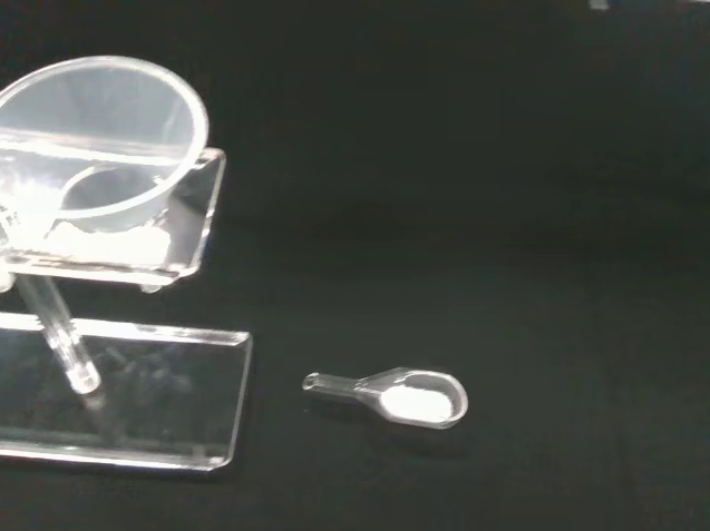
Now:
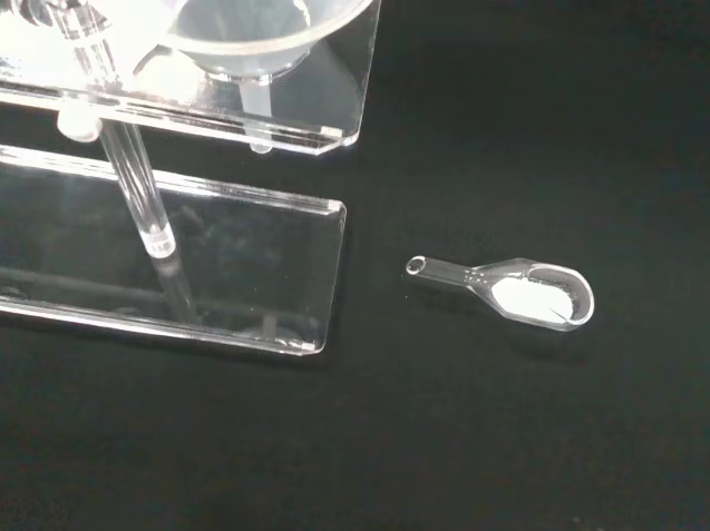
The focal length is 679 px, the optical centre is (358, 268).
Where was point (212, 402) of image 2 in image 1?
[128, 518]
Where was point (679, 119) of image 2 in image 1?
[535, 245]
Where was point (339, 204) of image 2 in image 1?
[246, 335]
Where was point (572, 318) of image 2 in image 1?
[450, 417]
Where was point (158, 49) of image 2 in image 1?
[59, 221]
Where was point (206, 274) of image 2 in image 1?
[127, 404]
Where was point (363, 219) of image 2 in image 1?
[268, 346]
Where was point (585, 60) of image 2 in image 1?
[455, 204]
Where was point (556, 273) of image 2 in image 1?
[431, 378]
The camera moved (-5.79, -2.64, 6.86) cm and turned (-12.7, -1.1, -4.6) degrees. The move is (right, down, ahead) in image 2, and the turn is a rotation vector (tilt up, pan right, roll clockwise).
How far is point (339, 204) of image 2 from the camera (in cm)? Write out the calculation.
Same point in image 1: (246, 335)
Lens distortion: small
With the camera's turn undone = (246, 335) rotated by (12.7, 1.1, 4.6) degrees = (260, 175)
Parallax in x = 260 − 339 = -79 px
Pixels from centre = 260 − 358 = -98 px
Depth = (focal length × move right − pixels from centre × move ahead) / parallax = (679 × (-5.79) − (-98) × 6.86) / (-79) = (-3931.41 − (-672.28)) / (-79) = -3259.13 / (-79) = 41.3 cm
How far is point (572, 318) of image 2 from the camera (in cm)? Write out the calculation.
Same point in image 1: (450, 417)
Lens distortion: small
With the camera's turn undone = (450, 417) rotated by (12.7, 1.1, 4.6) degrees = (455, 272)
Parallax in x = 455 − 572 = -117 px
Pixels from centre = 455 − 358 = 97 px
Depth = (focal length × move right − pixels from centre × move ahead) / parallax = (679 × (-5.79) − 97 × 6.86) / (-117) = (-3931.41 − 665.42) / (-117) = -4596.83 / (-117) = 39.3 cm
